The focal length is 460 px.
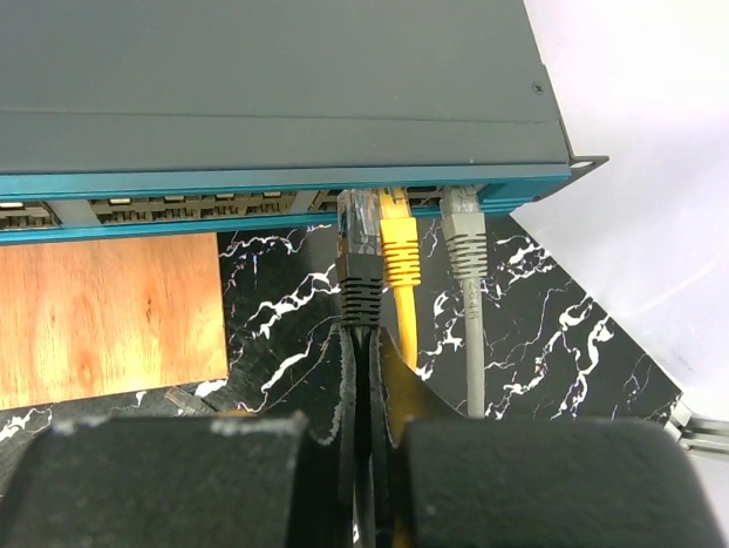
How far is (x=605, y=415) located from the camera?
48.3cm

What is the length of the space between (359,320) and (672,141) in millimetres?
315

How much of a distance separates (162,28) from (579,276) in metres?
0.48

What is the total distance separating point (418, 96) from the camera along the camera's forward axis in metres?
0.15

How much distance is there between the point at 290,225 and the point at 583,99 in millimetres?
297

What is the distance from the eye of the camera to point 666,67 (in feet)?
0.97

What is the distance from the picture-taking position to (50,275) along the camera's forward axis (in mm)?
373

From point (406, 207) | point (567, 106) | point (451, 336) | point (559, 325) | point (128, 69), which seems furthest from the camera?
point (559, 325)

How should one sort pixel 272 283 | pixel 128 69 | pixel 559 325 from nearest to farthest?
pixel 128 69, pixel 272 283, pixel 559 325

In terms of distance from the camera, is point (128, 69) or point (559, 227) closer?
point (128, 69)

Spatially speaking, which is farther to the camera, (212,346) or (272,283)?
(272,283)

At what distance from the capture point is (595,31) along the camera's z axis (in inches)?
12.20

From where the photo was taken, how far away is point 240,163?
12.4cm

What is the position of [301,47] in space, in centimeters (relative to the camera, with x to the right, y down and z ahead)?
(-1.9, -6.9, 14.0)

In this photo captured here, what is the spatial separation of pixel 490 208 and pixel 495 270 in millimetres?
316

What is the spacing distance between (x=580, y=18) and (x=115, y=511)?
377mm

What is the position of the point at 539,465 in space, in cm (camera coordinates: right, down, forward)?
(1.2, 1.3, 3.1)

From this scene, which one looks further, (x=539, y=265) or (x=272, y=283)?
(x=539, y=265)

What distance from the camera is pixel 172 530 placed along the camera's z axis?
29 millimetres

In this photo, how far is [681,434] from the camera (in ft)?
1.69

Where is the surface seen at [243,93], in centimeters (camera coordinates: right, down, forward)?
(-3.4, -5.1, 12.9)

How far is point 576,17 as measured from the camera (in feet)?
1.03

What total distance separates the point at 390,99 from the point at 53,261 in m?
0.35
